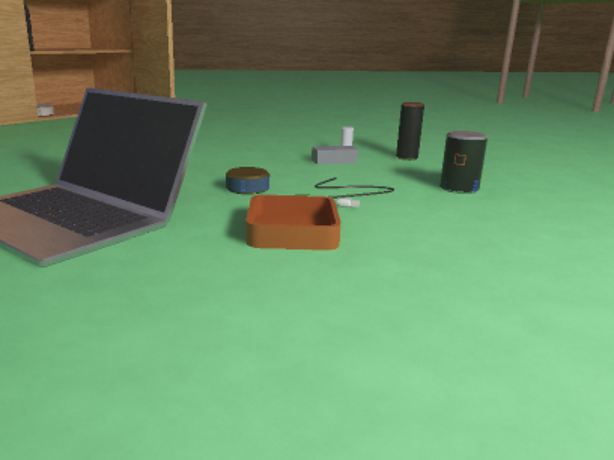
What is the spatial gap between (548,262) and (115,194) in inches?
26.44

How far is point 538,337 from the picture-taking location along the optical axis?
0.564 m

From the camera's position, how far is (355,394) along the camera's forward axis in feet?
1.498

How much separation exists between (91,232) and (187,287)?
218mm

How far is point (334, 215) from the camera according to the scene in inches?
31.19

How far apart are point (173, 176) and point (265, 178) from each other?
0.740ft

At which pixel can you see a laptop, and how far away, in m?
(97,181), 0.913 m

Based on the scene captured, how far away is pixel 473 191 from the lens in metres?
1.055

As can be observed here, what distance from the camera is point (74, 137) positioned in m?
0.972

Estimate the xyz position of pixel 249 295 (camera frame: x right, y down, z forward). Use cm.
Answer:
(-6.9, 7.6, 61.5)

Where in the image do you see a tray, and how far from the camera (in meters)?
(292, 214), 0.886 meters

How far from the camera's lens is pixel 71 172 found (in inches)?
37.63

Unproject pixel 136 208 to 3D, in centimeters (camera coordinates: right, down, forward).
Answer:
(-28.1, -3.6, 84.9)

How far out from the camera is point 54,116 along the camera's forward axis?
1.760 metres

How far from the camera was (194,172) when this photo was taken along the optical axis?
1143mm

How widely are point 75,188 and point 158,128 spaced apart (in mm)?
217

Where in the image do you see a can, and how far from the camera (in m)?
[247, 181], 0.984 m
